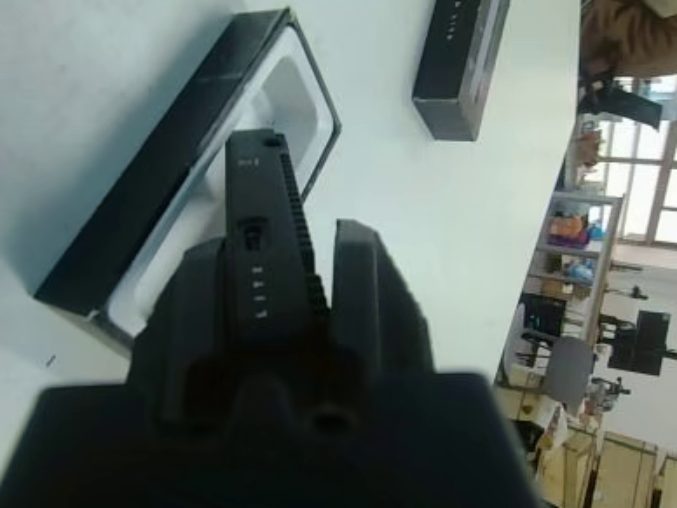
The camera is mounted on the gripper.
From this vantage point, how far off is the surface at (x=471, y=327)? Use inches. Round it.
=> approximately 21 inches
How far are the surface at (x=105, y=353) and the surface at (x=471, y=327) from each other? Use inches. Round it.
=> approximately 18 inches
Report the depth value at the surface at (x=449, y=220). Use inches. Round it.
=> approximately 16 inches
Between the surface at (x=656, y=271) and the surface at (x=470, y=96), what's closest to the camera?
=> the surface at (x=470, y=96)
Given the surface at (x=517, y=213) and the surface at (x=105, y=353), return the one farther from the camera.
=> the surface at (x=517, y=213)
